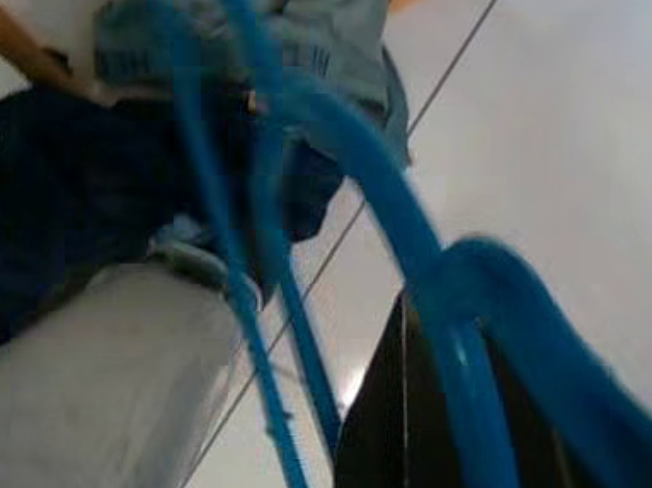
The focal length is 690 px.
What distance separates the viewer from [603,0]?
2.067 feet

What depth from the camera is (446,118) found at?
643 millimetres

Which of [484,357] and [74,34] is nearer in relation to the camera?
[484,357]

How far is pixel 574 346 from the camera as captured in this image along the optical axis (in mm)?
67

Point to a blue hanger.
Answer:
[528,374]

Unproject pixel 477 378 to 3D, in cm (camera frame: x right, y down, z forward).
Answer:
(1.6, 1.4, 7.1)

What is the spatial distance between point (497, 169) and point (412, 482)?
610 mm

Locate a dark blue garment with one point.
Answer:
(68, 184)

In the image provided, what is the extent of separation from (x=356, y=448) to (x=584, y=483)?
2.3 centimetres

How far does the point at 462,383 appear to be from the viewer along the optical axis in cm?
7.2

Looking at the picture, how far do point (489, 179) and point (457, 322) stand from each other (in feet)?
1.974

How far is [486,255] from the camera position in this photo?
7.1 cm

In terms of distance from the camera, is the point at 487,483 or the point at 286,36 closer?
the point at 487,483

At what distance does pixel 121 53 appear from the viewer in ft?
2.005

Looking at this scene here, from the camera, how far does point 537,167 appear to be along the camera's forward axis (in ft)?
2.139

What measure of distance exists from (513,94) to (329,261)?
237 mm

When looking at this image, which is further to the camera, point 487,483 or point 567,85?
point 567,85

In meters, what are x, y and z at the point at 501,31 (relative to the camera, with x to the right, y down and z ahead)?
(0.166, -0.203, 0.632)

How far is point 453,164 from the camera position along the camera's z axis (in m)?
0.650
